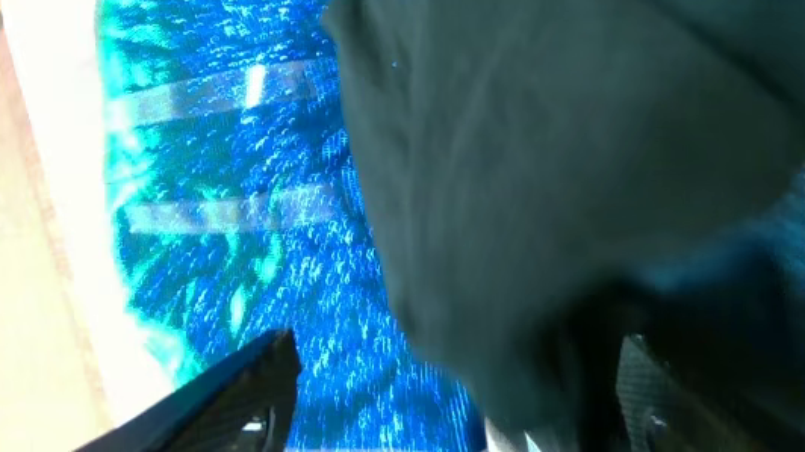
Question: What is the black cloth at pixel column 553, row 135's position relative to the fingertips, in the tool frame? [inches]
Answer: Roughly 0.8 in to the right, 1.5 in up and 0.9 in forward.

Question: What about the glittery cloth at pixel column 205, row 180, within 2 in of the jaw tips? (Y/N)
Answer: N

